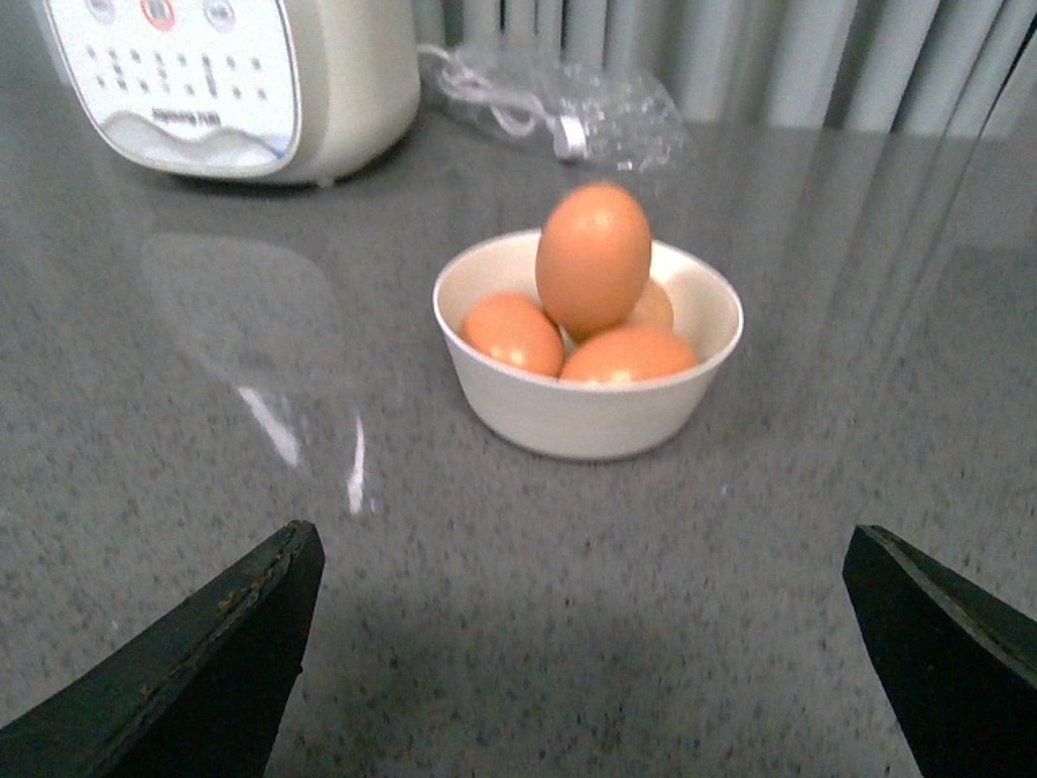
Would a finger opening of 100 mm be too small for the egg at 595,235?
no
In this photo, would you say the egg at 595,235 is down or up from the bowl at 567,420?
up
